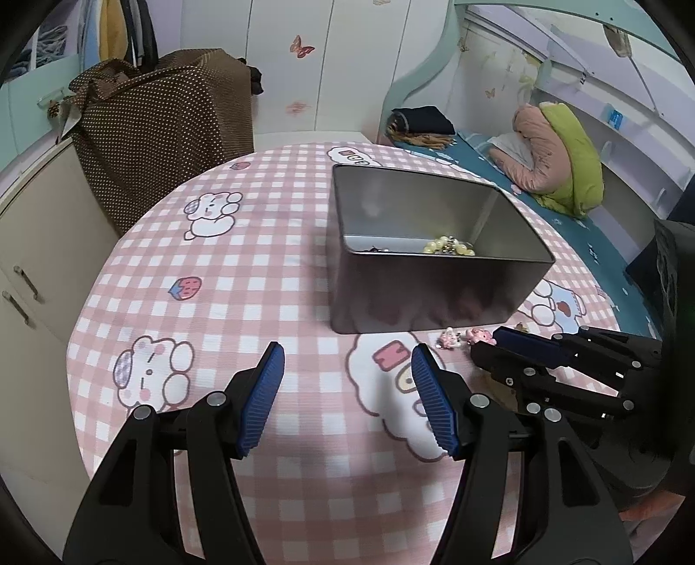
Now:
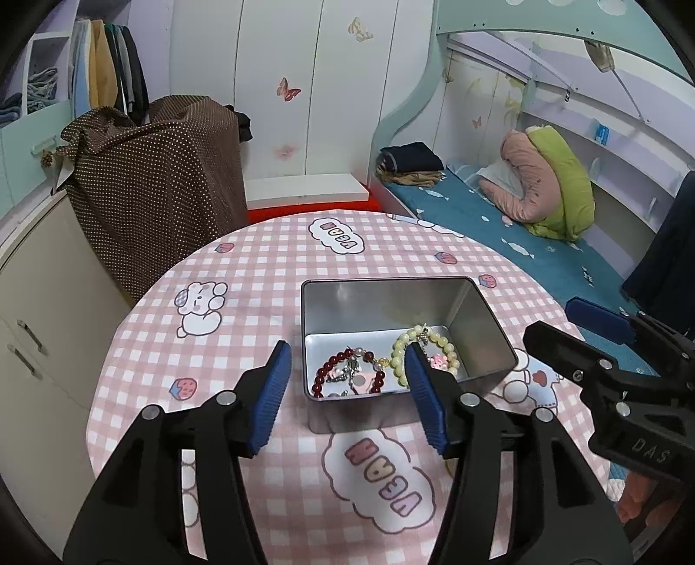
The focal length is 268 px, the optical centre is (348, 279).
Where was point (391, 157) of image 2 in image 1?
[403, 118]
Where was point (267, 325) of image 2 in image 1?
[285, 226]
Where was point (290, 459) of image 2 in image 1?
[308, 361]
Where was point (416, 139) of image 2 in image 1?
[429, 103]
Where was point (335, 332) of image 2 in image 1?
[360, 234]
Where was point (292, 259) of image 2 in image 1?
[311, 175]
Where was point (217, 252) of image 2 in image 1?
[233, 169]
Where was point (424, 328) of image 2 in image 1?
[450, 240]
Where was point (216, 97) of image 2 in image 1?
[228, 50]
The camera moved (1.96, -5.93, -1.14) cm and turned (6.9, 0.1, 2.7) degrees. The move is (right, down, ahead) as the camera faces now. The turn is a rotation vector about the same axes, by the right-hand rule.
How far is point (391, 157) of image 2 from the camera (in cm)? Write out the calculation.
Same point in image 1: (403, 118)
Lens distortion: too large to triangulate
Depth by eye ≈ 124.3 cm
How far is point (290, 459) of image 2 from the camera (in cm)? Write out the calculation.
Same point in image 1: (308, 361)
Lens distortion: too large to triangulate
Depth by eye ≈ 15.3 cm
